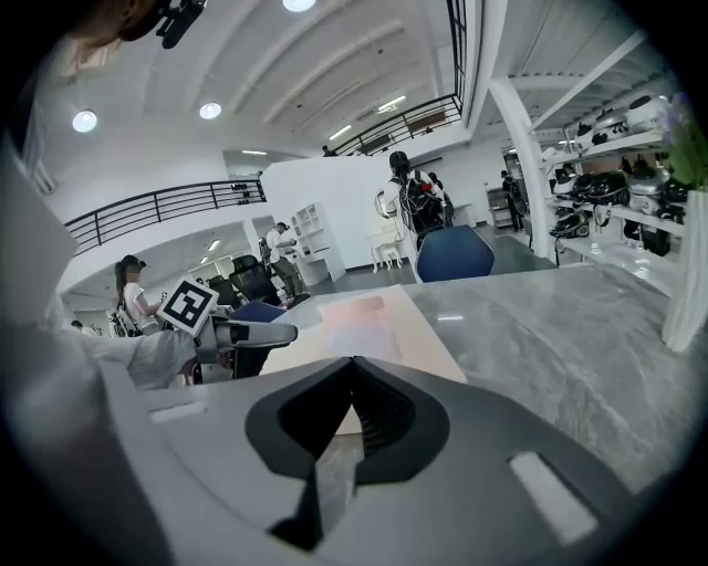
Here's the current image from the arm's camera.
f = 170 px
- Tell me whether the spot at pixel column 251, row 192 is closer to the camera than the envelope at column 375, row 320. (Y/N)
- N
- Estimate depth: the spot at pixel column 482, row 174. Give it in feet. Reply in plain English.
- The distance from the camera to the spot at pixel column 482, row 174 is 11.8 feet.
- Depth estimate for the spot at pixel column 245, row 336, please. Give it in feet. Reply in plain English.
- The spot at pixel column 245, row 336 appears at a camera distance of 0.6 feet.
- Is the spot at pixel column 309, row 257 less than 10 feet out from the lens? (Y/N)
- N
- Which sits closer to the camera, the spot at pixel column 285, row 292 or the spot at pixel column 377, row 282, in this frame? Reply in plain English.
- From the camera's viewpoint, the closer of the spot at pixel column 285, row 292 and the spot at pixel column 377, row 282 is the spot at pixel column 285, row 292.
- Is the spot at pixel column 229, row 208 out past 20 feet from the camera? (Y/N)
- N
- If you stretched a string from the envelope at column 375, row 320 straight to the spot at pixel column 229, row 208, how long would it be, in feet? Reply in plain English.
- The 3D distance between the envelope at column 375, row 320 and the spot at pixel column 229, row 208 comes to 17.5 feet.
